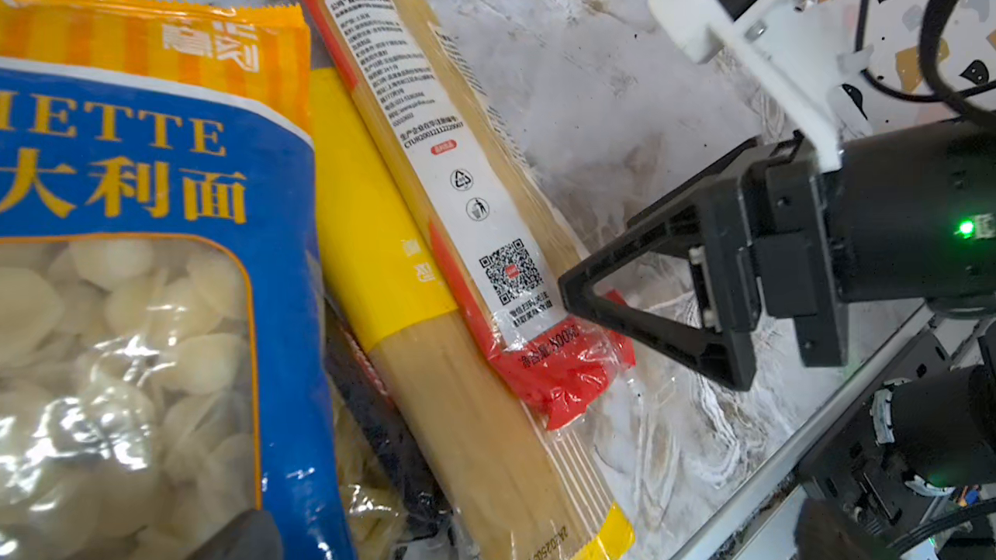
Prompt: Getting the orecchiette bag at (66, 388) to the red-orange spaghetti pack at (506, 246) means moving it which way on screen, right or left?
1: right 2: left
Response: 1

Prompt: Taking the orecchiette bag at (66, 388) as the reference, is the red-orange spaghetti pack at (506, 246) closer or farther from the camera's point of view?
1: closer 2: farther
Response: 2

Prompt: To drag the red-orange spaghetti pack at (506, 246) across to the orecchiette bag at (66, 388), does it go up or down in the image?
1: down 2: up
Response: 1

